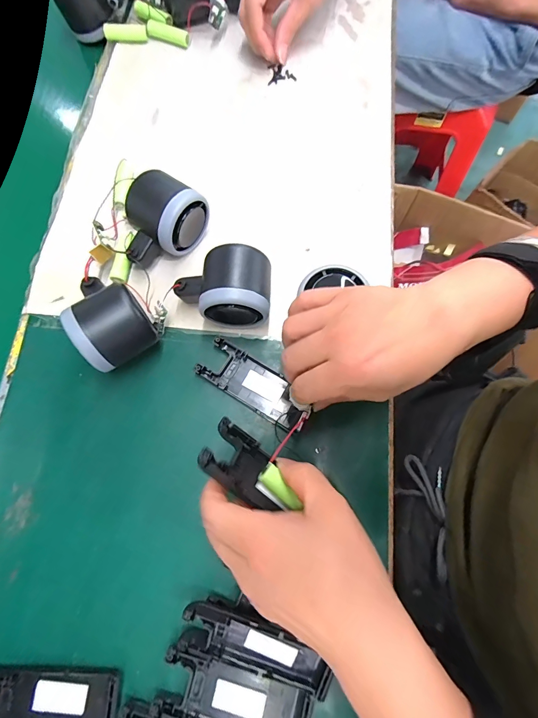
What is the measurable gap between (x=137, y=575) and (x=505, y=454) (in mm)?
287

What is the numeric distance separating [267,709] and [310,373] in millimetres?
236

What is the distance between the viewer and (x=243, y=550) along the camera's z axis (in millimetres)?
178

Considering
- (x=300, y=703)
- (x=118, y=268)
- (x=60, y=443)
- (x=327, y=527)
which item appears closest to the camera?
(x=327, y=527)

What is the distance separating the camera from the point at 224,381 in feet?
0.97

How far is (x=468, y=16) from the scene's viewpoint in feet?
1.90

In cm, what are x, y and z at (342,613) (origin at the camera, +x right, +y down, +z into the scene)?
(3.5, 12.0, 16.1)

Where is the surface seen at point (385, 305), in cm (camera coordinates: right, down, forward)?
(7.2, -3.4, 21.2)

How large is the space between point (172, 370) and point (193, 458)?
7.9 cm

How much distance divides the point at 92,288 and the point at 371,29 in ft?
1.50

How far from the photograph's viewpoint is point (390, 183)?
14.06 inches

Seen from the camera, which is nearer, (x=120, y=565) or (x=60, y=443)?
(x=120, y=565)

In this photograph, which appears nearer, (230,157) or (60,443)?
(60,443)

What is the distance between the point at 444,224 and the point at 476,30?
0.34 meters

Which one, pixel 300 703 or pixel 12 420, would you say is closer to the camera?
pixel 300 703

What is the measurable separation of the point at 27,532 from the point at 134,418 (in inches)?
4.45

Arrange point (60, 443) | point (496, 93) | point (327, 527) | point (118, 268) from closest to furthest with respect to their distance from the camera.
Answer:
point (327, 527) < point (60, 443) < point (118, 268) < point (496, 93)

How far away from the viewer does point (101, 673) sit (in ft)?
0.80

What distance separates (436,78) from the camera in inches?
25.83

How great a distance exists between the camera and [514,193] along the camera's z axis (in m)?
1.10

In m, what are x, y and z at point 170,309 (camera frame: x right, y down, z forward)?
(-0.092, -0.046, 0.317)

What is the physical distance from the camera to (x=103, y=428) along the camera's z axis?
296mm

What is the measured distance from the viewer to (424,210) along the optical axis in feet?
2.59
